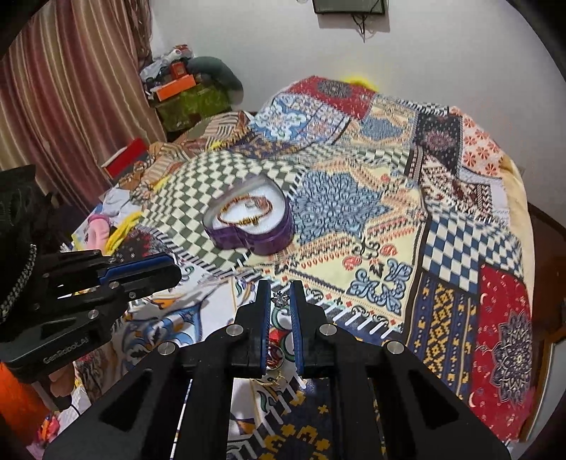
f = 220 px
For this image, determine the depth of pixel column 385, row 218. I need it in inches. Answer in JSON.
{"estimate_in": 8}

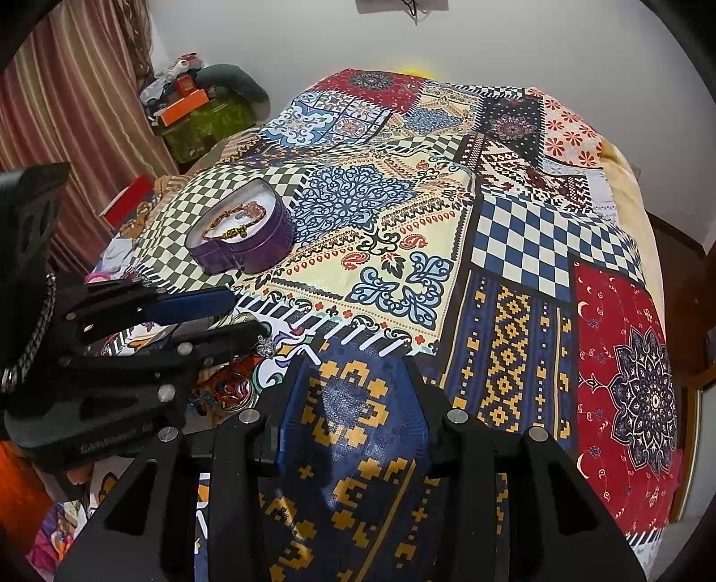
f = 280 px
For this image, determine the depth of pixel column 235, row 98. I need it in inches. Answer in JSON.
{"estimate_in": 48}

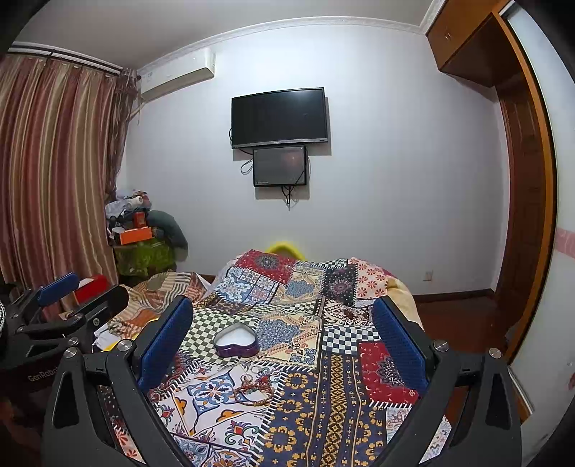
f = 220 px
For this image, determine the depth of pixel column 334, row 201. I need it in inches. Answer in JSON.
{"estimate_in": 63}

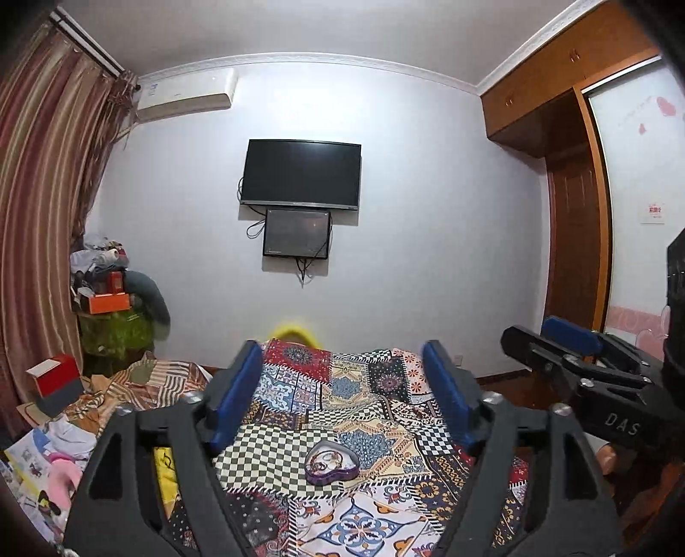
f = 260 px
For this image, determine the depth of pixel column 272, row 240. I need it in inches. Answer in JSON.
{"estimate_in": 60}

